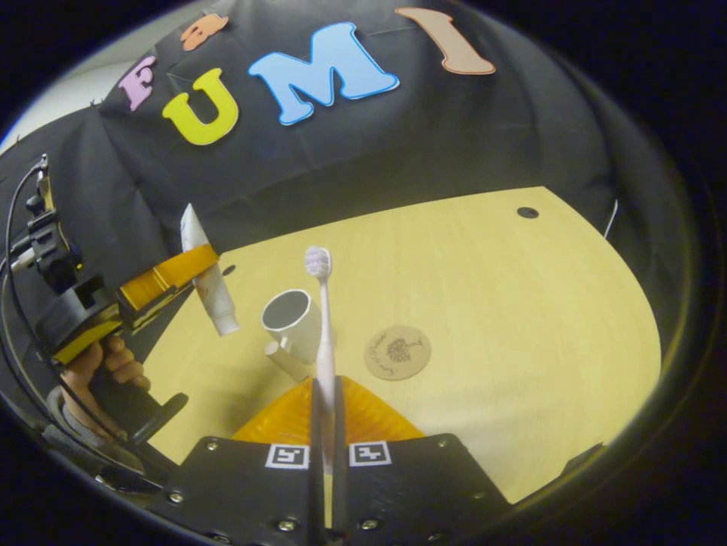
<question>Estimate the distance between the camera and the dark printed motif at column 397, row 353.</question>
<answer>0.306 metres</answer>
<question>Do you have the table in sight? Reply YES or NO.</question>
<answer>YES</answer>
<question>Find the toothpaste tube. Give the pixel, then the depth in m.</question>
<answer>column 206, row 284, 0.190 metres</answer>
